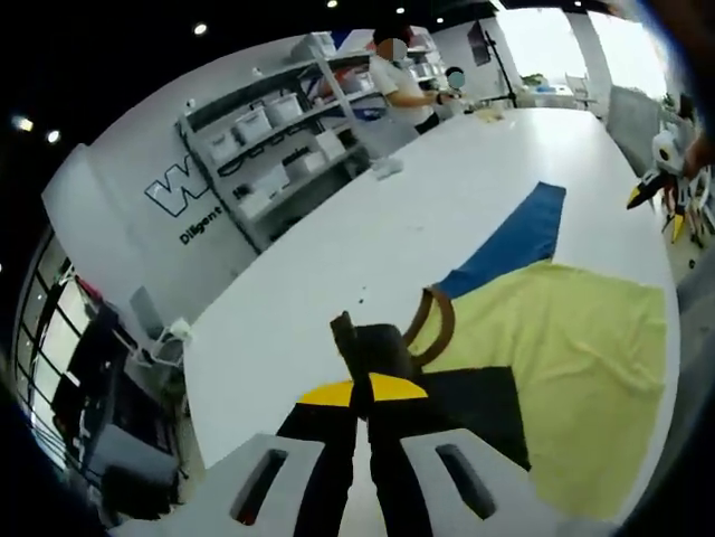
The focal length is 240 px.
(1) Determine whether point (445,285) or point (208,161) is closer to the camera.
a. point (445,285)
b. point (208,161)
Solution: a. point (445,285)
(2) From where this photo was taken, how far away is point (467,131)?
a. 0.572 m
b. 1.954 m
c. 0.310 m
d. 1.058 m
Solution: d. 1.058 m
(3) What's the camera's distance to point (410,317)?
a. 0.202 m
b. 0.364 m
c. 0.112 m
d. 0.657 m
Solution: b. 0.364 m
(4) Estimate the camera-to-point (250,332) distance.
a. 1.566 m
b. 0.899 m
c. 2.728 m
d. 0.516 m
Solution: d. 0.516 m
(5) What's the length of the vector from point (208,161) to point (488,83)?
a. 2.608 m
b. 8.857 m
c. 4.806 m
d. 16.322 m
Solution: a. 2.608 m
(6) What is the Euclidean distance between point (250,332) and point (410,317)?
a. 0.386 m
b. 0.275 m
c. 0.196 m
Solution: a. 0.386 m
